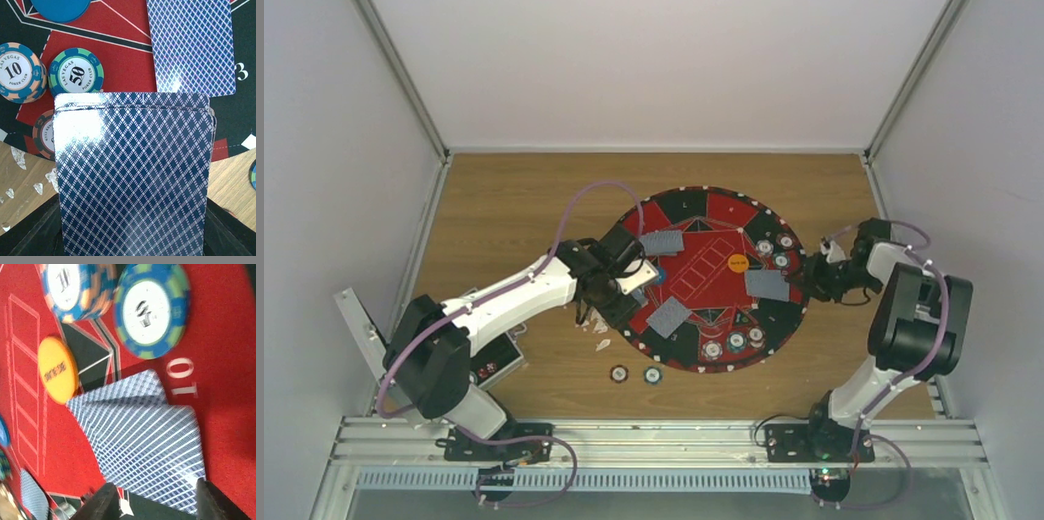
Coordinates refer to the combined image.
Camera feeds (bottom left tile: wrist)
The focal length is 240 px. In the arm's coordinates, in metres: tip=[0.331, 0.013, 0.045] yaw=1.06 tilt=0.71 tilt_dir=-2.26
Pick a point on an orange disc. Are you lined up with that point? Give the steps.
Orange disc: pixel (57, 370)
Where the gripper would land if it went straight down: (197, 463)
Error right in the image ≈ -0.114 m
Error up in the image ≈ 0.035 m
Image right, in the arm's axes = (cos(yaw), sin(yaw)) = (cos(1.06), sin(1.06)) = (0.489, 0.872)
Image up, in the arm's axes = (-sin(yaw), cos(yaw)) = (-0.872, 0.489)
Move = error right * image right + error up * image up = -0.114 * (0.489, 0.872) + 0.035 * (-0.872, 0.489) = (-0.086, -0.082) m
New position = tip + move = (0.331, 0.013) + (-0.086, -0.082) = (0.245, -0.069) m
Length of the move = sqrt((-0.086)^2 + (-0.082)^2) = 0.119 m
Lined up (within 0.02 m)? 0.119 >= 0.02, so no
